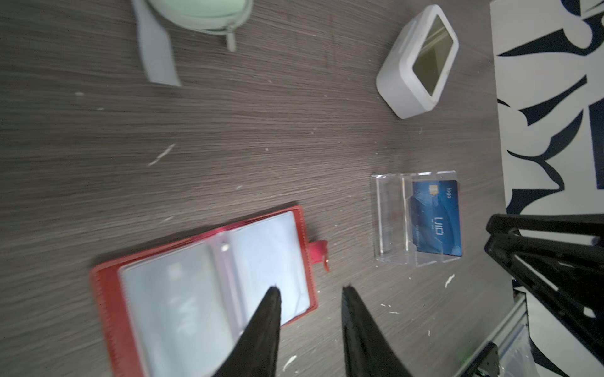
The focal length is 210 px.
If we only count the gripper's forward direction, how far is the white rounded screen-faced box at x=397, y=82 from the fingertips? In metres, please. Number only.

0.217

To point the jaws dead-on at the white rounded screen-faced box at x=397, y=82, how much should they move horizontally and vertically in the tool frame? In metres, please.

right 0.112 / up 0.076

